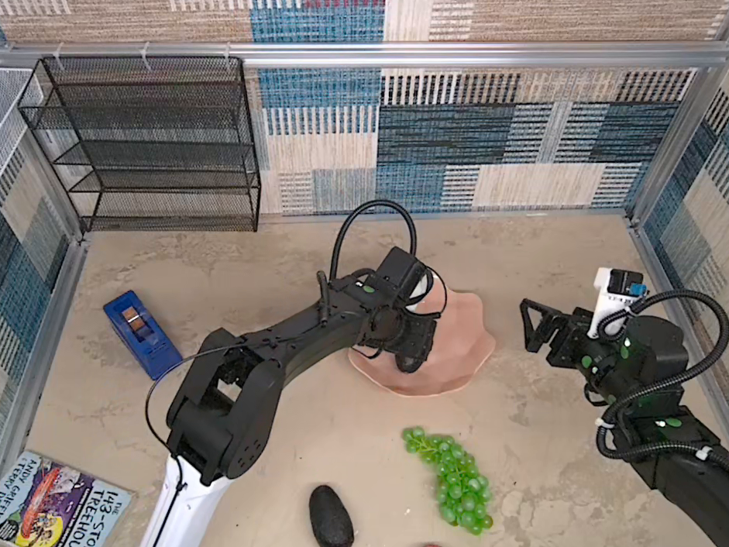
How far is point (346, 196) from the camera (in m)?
1.240
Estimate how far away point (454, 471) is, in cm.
86.4
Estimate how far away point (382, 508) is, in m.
0.862
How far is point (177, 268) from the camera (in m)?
1.160
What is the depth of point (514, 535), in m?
0.836
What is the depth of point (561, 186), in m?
1.231
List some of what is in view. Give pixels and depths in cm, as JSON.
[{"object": "green grape bunch", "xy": [465, 496], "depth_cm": 83.3}, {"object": "dark avocado", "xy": [331, 525], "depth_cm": 79.7}, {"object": "blue tape dispenser", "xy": [128, 315], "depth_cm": 99.3}]
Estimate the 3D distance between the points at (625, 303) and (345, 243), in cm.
38.3
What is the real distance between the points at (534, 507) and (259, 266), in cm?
63.7
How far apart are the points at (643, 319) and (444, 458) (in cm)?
35.2
